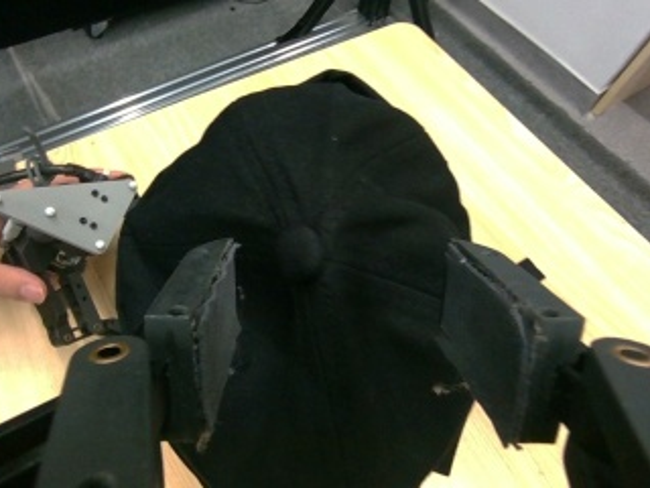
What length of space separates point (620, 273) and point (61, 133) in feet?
4.41

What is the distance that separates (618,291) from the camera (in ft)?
1.40

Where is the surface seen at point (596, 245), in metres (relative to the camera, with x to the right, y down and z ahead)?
(0.269, 0.001, 0.452)

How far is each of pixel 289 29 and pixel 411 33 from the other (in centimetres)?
107.1

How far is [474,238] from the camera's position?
0.44m

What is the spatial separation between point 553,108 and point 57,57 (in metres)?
1.57

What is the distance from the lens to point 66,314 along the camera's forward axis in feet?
0.98

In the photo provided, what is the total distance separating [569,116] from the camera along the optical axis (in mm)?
1390

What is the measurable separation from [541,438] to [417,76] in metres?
0.53

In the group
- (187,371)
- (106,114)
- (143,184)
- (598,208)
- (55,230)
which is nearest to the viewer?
(187,371)

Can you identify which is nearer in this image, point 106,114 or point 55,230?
point 55,230

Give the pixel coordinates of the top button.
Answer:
(299, 249)

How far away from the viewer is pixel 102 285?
37.3 cm

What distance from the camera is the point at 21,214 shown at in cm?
24.4

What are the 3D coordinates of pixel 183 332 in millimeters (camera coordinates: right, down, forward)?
(-23, 14, 69)

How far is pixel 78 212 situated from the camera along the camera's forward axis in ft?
0.88

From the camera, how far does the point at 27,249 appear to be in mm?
285

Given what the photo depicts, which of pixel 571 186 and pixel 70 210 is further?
pixel 571 186
